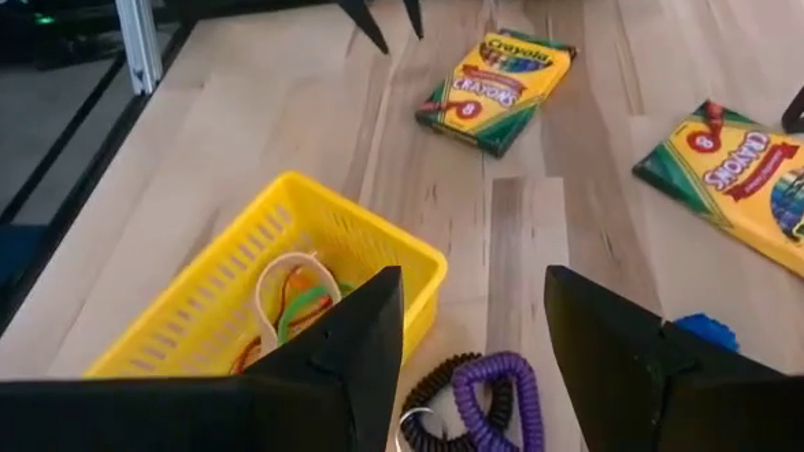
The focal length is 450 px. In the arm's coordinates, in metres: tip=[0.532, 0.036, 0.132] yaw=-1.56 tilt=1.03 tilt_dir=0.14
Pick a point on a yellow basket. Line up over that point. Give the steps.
Yellow basket: pixel (186, 340)
Spot straight below the gripper: (516, 405)
Offset right in the image ≈ -0.162 m
Offset up in the image ≈ 0.031 m
Image right, in the arm's axes = (cos(yaw), sin(yaw)) = (cos(-1.56), sin(-1.56)) = (0.011, -1.000)
Image up, in the arm's axes = (-sin(yaw), cos(yaw)) = (1.000, 0.011)
Move = offset right · image right + offset up · image up = -0.162 · (0.011, -1.000) + 0.031 · (1.000, 0.011) = (0.029, 0.162) m
Target = tip + move = (0.532, 0.036) + (0.029, 0.162) = (0.561, 0.198) m
Distance to move = √(0.029² + 0.162²) = 0.165 m
Lined up before moving (within 0.02 m)? 0.165 ≥ 0.02, so no
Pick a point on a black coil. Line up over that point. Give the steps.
Black coil: pixel (411, 429)
Spot straight below the gripper: (516, 405)
Offset right in the image ≈ -0.050 m
Offset up in the image ≈ -0.008 m
Image right, in the arm's axes = (cos(yaw), sin(yaw)) = (cos(-1.56), sin(-1.56)) = (0.011, -1.000)
Image up, in the arm's axes = (-sin(yaw), cos(yaw)) = (1.000, 0.011)
Move = offset right · image right + offset up · image up = -0.050 · (0.011, -1.000) + (-0.008) · (1.000, 0.011) = (-0.009, 0.050) m
Target = tip + move = (0.532, 0.036) + (-0.009, 0.050) = (0.523, 0.086) m
Distance to move = √((-0.009)² + 0.050²) = 0.051 m
Lined up before moving (within 0.02 m)? 0.051 ≥ 0.02, so no
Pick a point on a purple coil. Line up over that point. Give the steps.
Purple coil: pixel (503, 363)
Spot straight below the gripper: (516, 405)
Offset right in the image ≈ -0.004 m
Offset up in the image ≈ 0.016 m
Image right, in the arm's axes = (cos(yaw), sin(yaw)) = (cos(-1.56), sin(-1.56)) = (0.011, -1.000)
Image up, in the arm's axes = (-sin(yaw), cos(yaw)) = (1.000, 0.011)
Move = offset right · image right + offset up · image up = -0.004 · (0.011, -1.000) + 0.016 · (1.000, 0.011) = (0.016, 0.004) m
Target = tip + move = (0.532, 0.036) + (0.016, 0.004) = (0.548, 0.040) m
Distance to move = √(0.016² + 0.004²) = 0.016 m
Lined up before moving (within 0.02 m)? 0.016 < 0.02, so yes
